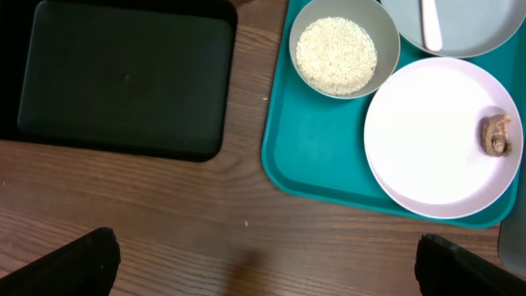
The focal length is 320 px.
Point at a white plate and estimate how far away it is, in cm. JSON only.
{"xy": [436, 173], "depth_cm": 37.6}
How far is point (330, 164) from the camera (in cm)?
37.9
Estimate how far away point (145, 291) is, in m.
0.373
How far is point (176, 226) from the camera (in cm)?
37.7
